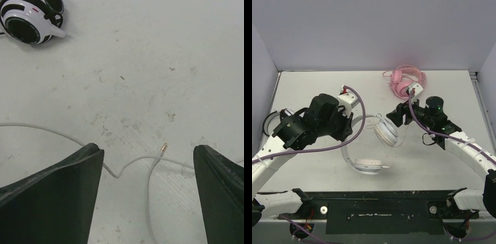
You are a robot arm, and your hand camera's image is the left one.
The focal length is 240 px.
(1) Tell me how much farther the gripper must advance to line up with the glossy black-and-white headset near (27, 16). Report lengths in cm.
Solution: 36
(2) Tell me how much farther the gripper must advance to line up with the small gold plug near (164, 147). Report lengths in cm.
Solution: 12
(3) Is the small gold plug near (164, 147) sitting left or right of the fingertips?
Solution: right
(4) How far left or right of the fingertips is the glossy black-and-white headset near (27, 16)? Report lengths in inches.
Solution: 9 left
